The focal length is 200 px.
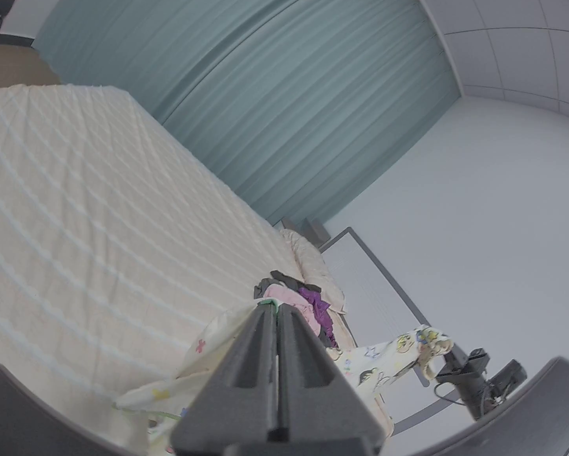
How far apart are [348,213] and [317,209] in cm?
31.3

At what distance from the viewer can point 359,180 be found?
6.226 ft

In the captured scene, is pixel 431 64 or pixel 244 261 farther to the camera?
pixel 431 64

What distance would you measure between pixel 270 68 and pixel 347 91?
0.66 meters

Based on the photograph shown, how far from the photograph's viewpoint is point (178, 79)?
1105mm

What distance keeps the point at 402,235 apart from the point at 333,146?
92.4 cm

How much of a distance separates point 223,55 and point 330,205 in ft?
5.24

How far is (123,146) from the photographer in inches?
23.86

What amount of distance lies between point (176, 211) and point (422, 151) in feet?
7.03

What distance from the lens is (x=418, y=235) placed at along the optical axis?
133.5 centimetres

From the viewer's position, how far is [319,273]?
1321 millimetres

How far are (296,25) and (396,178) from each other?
1.58 meters

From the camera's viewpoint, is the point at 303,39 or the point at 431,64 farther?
the point at 431,64

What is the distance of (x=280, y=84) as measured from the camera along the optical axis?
129.5cm

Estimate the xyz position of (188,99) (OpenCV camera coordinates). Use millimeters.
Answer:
(-701, -922, 1204)

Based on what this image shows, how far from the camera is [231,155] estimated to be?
1512 millimetres

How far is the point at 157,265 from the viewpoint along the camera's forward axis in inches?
18.60

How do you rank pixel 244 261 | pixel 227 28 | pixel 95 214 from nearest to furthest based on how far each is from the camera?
pixel 95 214, pixel 244 261, pixel 227 28

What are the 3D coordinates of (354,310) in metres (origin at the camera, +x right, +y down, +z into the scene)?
(0.478, 0.567, 1.326)

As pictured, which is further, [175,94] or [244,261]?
[175,94]

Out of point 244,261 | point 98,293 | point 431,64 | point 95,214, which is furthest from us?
point 431,64

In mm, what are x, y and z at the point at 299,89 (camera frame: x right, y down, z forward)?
(124, -1051, 1344)

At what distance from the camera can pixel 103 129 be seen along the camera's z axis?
1.776 feet
